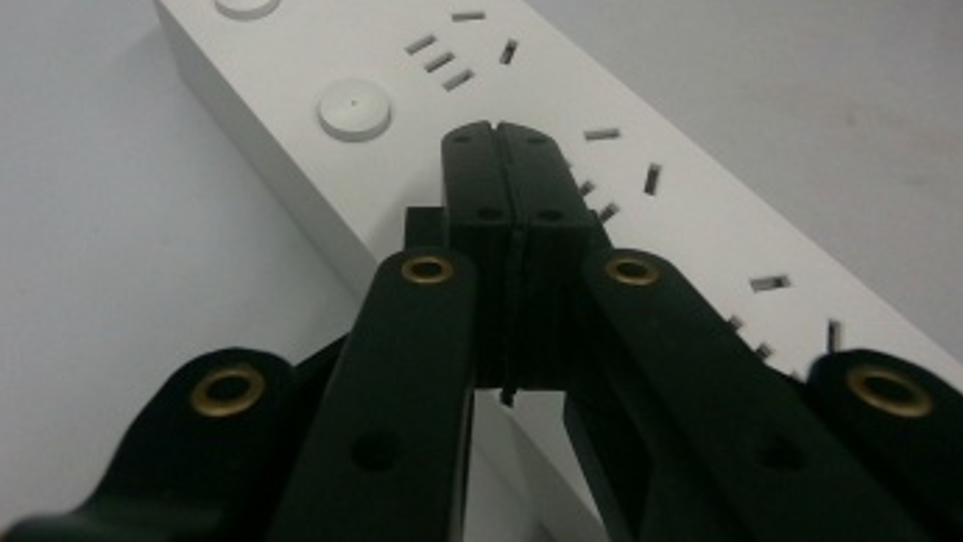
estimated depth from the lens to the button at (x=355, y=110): 12.1 centimetres
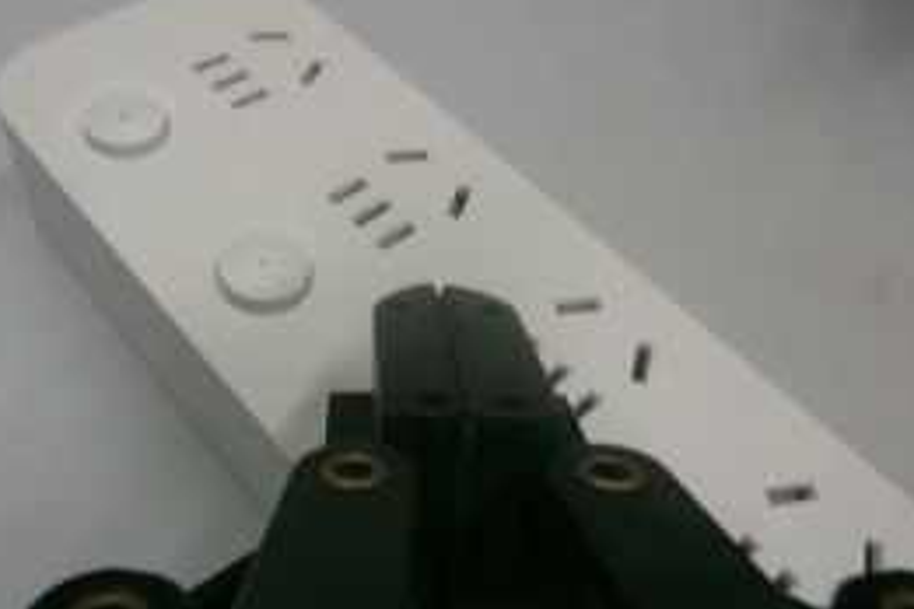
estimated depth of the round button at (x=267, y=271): 11.9 centimetres
